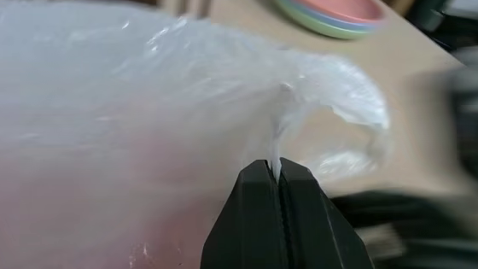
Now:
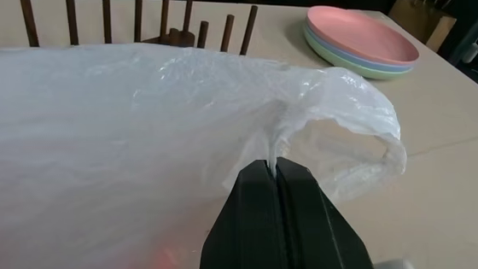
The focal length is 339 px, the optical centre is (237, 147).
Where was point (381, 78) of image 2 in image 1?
[347, 38]
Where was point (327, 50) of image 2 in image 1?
[293, 8]
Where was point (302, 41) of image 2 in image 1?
[268, 0]
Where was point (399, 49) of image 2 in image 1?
[365, 9]
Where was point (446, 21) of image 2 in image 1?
out of view
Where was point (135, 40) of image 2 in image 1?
out of view
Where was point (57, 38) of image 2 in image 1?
out of view
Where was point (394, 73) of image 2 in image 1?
[360, 34]
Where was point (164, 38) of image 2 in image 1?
out of view
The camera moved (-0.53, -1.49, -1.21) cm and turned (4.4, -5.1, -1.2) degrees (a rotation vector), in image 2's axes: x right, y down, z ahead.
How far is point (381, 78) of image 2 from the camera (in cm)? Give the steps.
Match in image 1: (347, 38)
Lens distortion: small
Corrected for the turn = (347, 38) rotated by (-4.4, 5.1, 1.2) degrees = (381, 66)
Shift in y = 66 − 78 = -12 px
Pixels from centre = 66 − 147 = -81 px
Depth = (focal length × move down − pixels from centre × move ahead) ÷ shift = (339 × (-1.49) − (-81) × (-1.21)) ÷ (-12) = (-505.11 − 98.01) ÷ (-12) = -603.12 ÷ (-12) = 50.3 cm
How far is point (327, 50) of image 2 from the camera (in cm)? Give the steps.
Match in image 1: (293, 8)
Lens distortion: small
Corrected for the turn = (293, 8) rotated by (-4.4, 5.1, 1.2) degrees = (325, 37)
Shift in y = 37 − 50 = -13 px
Pixels from centre = 37 − 147 = -110 px
Depth = (focal length × move down − pixels from centre × move ahead) ÷ shift = (339 × (-1.49) − (-110) × (-1.21)) ÷ (-13) = (-505.11 − 133.1) ÷ (-13) = -638.21 ÷ (-13) = 49.1 cm
